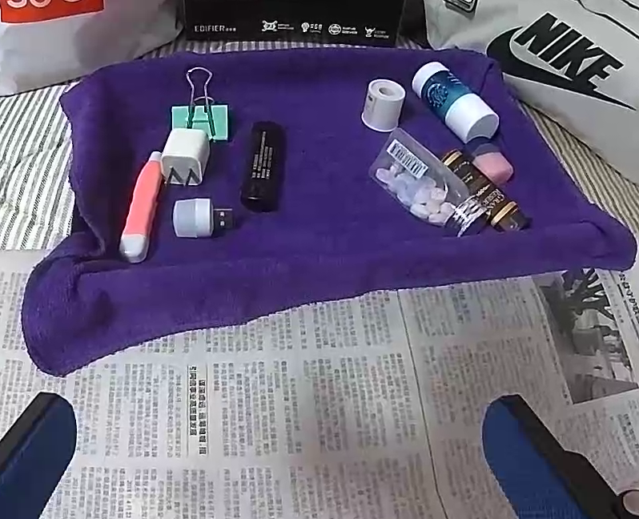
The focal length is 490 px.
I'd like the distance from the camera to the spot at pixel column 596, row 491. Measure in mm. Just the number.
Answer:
72
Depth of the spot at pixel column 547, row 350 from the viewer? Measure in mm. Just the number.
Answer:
282
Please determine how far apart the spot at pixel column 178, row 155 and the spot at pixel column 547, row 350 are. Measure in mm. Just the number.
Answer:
264
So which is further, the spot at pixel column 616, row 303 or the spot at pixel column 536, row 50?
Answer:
spot at pixel column 536, row 50
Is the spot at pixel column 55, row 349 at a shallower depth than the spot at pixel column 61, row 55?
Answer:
Yes
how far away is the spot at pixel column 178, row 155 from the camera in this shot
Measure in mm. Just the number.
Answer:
300
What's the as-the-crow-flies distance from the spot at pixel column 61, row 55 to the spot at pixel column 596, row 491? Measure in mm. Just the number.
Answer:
438
